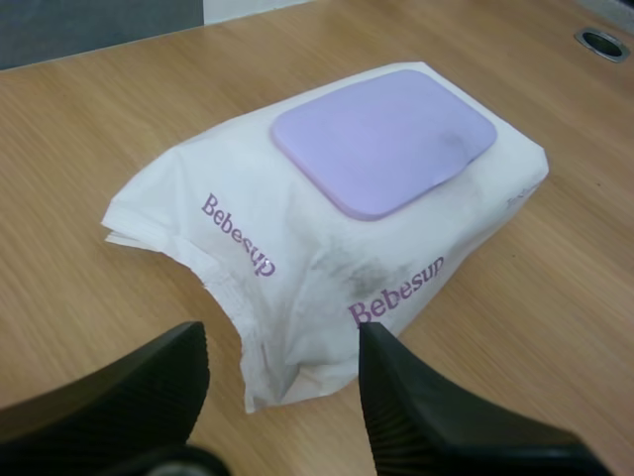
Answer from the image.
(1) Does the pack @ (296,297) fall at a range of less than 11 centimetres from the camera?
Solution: no
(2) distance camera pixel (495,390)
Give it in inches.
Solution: ~8.0 inches
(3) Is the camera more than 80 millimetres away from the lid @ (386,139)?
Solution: yes
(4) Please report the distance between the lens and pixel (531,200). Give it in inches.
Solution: ~11.6 inches
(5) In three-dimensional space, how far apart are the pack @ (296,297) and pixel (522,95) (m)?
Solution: ~0.359 metres
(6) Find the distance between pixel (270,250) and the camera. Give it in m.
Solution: ~0.150 metres
